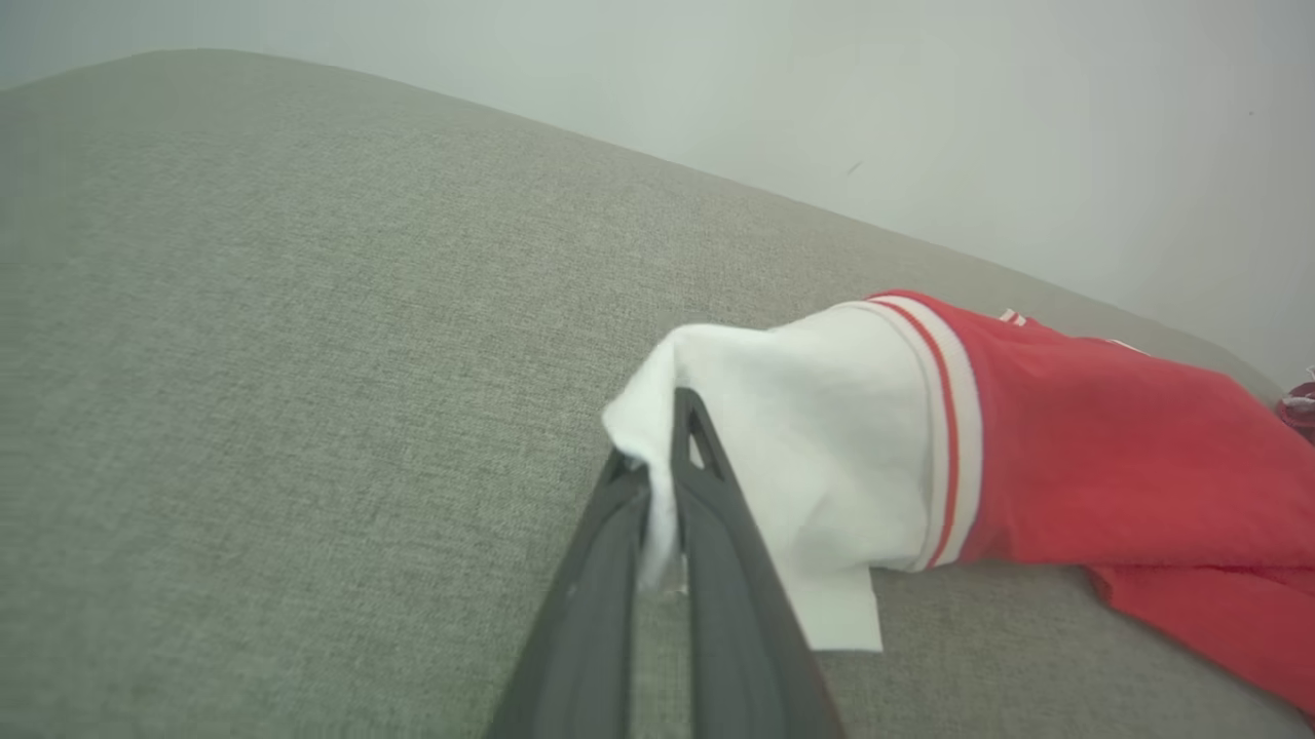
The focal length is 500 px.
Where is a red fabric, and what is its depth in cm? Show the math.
Pixel: (1148, 473)
Edges: (1077, 564), (1170, 361)
Apparent span = √((1170 - 1077)² + (564 - 361)²) = 223 px
Physical span ≈ 7.7 cm
Distance from the camera = focal length · physical span / apparent span = 500 · 7.7 / 223 = 17.3 cm
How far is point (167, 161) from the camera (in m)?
0.214
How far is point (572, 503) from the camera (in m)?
0.154
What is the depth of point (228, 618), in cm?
11.5
